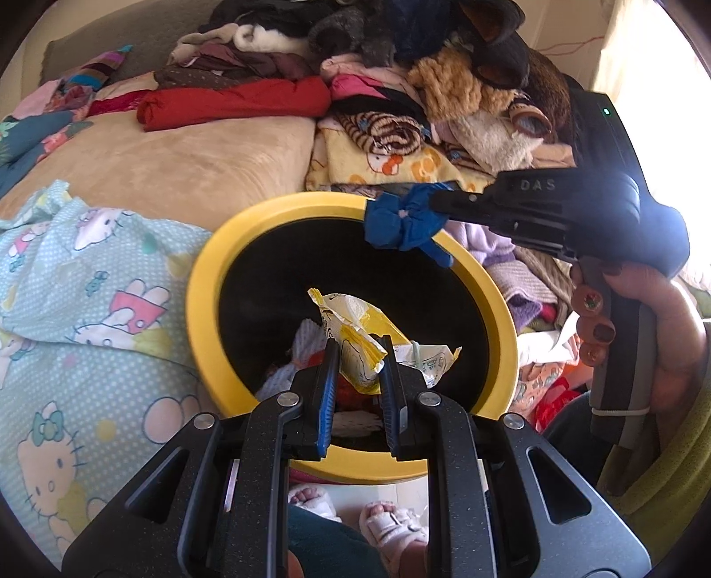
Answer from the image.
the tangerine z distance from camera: Can't see any tangerine.
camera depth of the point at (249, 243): 22.5 cm.
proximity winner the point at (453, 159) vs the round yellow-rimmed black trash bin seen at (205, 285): The round yellow-rimmed black trash bin seen at (205, 285).
